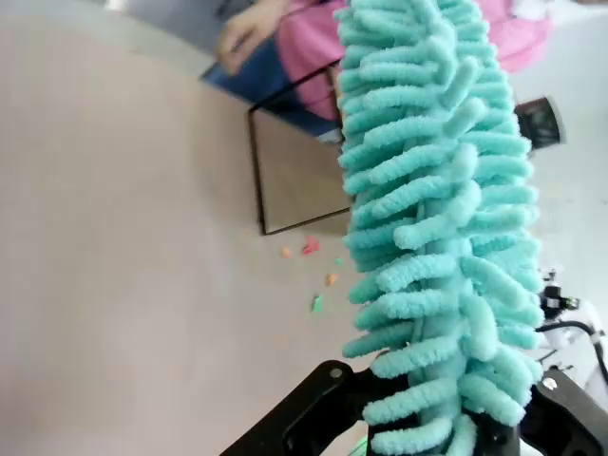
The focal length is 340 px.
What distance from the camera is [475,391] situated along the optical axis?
77 millimetres

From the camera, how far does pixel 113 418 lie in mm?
254

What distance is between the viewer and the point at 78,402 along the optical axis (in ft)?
0.757

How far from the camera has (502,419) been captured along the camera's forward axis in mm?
69

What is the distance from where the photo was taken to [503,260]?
0.097 meters

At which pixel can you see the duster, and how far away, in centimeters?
(427, 209), 9.5 centimeters

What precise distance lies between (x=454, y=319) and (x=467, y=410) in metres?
0.026

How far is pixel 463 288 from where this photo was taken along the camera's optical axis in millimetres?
88

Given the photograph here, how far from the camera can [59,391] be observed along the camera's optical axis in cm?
21.7

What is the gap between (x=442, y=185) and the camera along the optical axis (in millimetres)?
91

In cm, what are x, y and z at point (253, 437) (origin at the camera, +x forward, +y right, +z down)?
(7.6, -1.5, 4.8)

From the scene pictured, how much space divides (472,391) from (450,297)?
26 millimetres

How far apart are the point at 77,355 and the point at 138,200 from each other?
6.95 inches

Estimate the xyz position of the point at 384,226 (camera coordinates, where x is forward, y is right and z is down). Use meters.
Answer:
(0.101, 0.022, -0.006)
